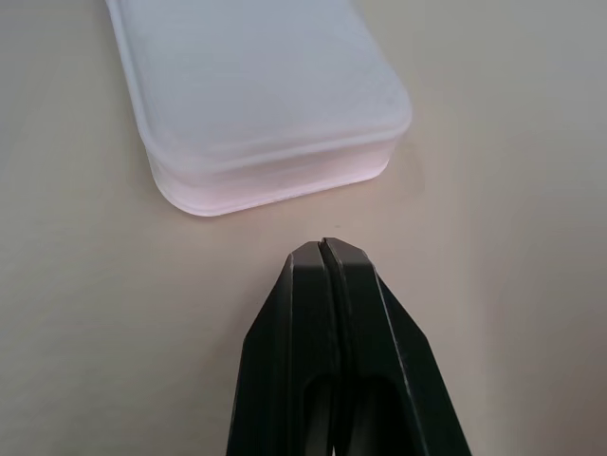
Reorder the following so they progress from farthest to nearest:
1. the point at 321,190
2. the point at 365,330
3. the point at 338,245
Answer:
the point at 321,190 → the point at 338,245 → the point at 365,330

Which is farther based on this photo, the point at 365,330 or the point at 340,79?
the point at 340,79

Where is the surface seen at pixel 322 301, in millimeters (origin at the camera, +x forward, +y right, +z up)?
(66, 4, -13)

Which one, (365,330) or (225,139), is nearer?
(365,330)

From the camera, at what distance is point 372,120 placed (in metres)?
0.102

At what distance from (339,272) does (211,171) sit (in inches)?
1.64

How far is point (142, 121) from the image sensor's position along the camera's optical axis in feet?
0.306

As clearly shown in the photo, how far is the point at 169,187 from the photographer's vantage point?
10.1 cm

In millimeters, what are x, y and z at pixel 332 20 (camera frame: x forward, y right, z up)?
(120, 11, 67)

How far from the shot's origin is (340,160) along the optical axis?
106mm

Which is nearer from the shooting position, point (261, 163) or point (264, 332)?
point (264, 332)

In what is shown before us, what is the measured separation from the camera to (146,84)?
97 millimetres

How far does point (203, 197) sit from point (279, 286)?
4.0cm

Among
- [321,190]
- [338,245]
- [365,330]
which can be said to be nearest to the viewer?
[365,330]

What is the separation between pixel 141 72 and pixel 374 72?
0.066 meters

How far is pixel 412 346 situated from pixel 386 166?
0.079 m

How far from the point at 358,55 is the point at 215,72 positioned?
0.044m

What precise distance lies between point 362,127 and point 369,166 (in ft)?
0.057

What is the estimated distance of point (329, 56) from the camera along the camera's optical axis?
11.2 centimetres

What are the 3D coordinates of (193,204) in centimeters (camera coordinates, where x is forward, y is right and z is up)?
(10.5, -3.0, 0.6)

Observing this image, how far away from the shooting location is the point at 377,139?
0.338 ft

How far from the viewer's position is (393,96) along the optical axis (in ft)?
0.355

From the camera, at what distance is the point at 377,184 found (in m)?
0.125
